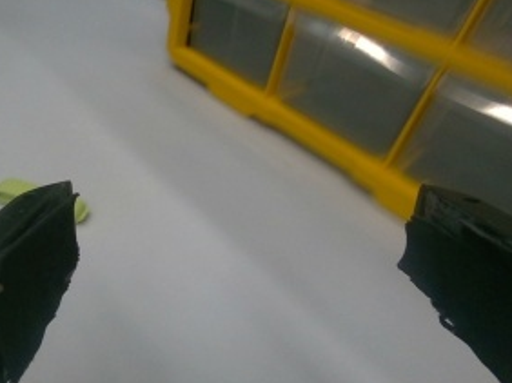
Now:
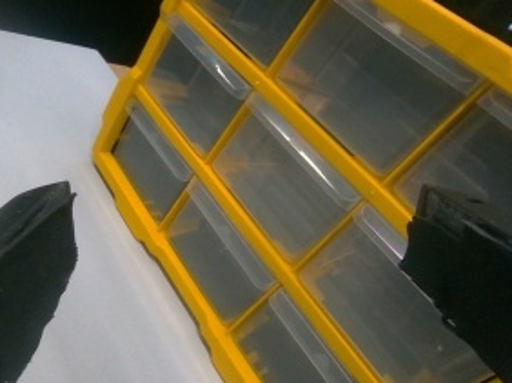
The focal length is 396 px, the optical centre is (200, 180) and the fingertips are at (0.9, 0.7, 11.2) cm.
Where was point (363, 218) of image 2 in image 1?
out of view
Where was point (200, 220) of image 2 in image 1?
[315, 55]
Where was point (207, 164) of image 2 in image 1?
out of view
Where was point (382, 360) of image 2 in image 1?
out of view
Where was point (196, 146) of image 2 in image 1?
out of view
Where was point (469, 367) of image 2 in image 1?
out of view
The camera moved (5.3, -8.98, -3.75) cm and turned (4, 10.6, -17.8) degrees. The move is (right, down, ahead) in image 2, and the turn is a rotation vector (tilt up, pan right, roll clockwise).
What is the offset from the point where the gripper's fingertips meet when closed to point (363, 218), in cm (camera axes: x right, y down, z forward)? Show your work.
Match in image 1: out of view, so can't triangulate
Estimated depth ≈ 25.8 cm
Right of the camera = (x − centre x) × depth ÷ focal length = (363 − 200) × 25.8 ÷ 396 = 10.6 cm
Down from the camera = (y − centre y) × depth ÷ focal length = (218 − 180) × 25.8 ÷ 396 = 2.5 cm
Offset = (right, down, depth) − fingertips = (10.6, 2.5, 25.8) − (0.9, 0.7, 11.2) = (9.7, 1.8, 14.6) cm
Is that point where the fingertips would close? no
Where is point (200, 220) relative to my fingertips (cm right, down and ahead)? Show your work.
Match in image 1: (315, 55)
Lens distortion: small
With the camera's turn undone = (315, 55) rotated by (-4, -10.6, 17.8) degrees = (265, 117)
Parallax in y = 117 − 220 = -103 px
Pixels from centre = 117 − 180 = -63 px
Depth = (focal length × move down − pixels from centre × move ahead) ÷ parallax = (396 × (-8.98) − (-63) × (-3.75)) ÷ (-103) = (-3556.08 − 236.25) ÷ (-103) = -3792.33 ÷ (-103) = 36.8 cm
Right of the camera = (x − centre x) × depth ÷ focal length = (200 − 200) × 36.8 ÷ 396 = 0.0 cm
Down from the camera = (y − centre y) × depth ÷ focal length = (220 − 180) × 36.8 ÷ 396 = 3.7 cm
Offset = (right, down, depth) − fingertips = (0.0, 3.7, 36.8) − (0.9, 0.7, 11.2) = (-0.9, 3.0, 25.6) cm
Is that point where the fingertips would close? no
